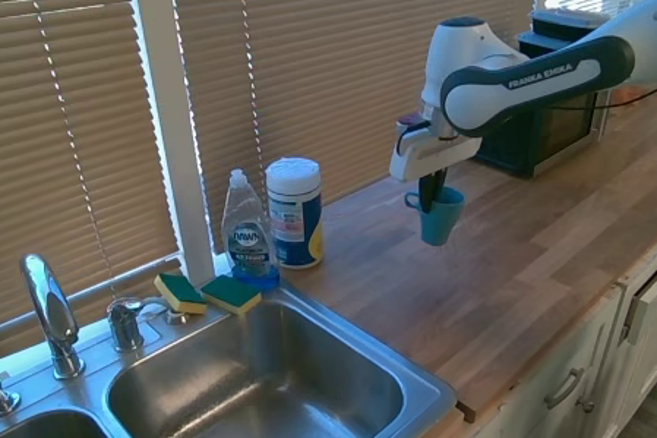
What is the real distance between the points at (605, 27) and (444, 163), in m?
0.35
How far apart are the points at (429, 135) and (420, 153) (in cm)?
3.1
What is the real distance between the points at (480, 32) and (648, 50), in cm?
24.1
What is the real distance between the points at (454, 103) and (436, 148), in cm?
18.1
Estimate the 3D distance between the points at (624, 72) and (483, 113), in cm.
17.2
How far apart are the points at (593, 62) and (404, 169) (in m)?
0.33
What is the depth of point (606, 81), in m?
0.70
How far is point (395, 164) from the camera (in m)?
0.94
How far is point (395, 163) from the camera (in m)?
0.94
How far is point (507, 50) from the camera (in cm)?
84.4
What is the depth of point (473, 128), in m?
0.80
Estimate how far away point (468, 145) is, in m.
1.03
